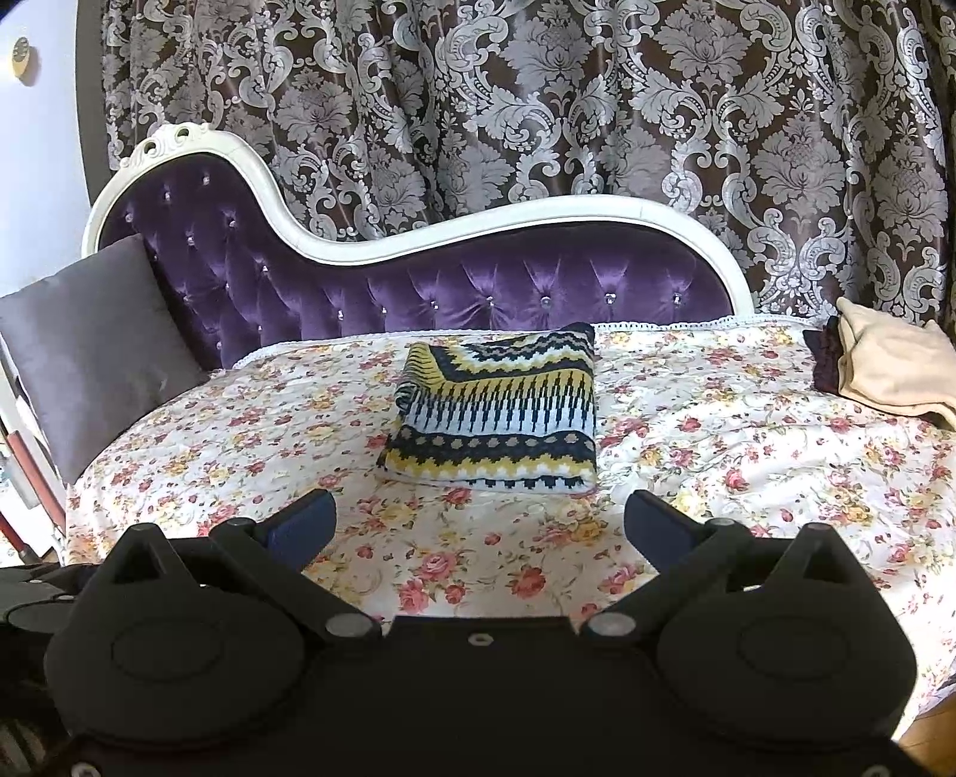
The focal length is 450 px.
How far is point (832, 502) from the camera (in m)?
0.269
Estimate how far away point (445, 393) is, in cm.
43.8
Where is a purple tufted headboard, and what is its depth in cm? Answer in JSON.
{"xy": [237, 287], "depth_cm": 75.1}
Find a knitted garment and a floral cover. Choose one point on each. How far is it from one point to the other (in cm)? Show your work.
Knitted garment: at (502, 413), depth ≈ 40.3 cm
Floral cover: at (715, 419), depth ≈ 39.5 cm
Difference in the image plane ≈ 21.1 cm
Depth difference = 40.3 - 39.5 = 0.8 cm
Straight-line distance = sqrt(difference in the image plane^2 + depth difference^2) = sqrt(21.1^2 + 0.8^2) = 21.1 cm
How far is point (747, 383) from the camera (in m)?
0.440
